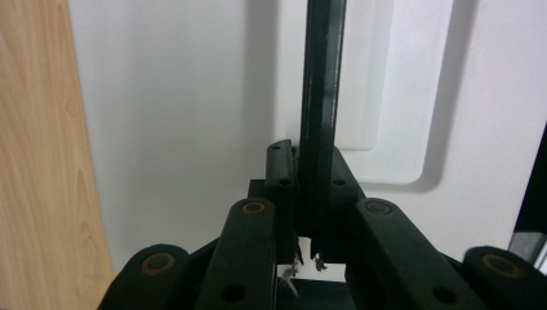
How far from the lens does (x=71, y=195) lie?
1.131 feet

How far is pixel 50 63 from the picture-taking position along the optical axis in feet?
0.97

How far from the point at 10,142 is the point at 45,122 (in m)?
0.05

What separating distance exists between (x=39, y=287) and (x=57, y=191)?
0.16 metres

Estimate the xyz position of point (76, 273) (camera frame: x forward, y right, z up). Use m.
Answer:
(0.382, -0.271, -0.162)

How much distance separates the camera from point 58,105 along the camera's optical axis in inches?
12.19

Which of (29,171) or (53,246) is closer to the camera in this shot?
(29,171)

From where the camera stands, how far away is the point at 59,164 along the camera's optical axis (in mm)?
331

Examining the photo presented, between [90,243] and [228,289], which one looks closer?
[228,289]

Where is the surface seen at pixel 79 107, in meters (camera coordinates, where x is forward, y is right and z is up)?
(0.310, -0.217, 0.053)

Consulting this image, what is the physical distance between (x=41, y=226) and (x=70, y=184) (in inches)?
3.15

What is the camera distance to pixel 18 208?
351 millimetres

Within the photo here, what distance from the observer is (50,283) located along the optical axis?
0.39 metres

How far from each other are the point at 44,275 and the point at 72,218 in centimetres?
10.9

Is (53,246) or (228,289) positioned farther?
(53,246)

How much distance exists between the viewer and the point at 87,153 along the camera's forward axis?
0.33 metres

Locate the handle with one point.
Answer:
[321,97]

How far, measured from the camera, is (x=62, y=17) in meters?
0.28
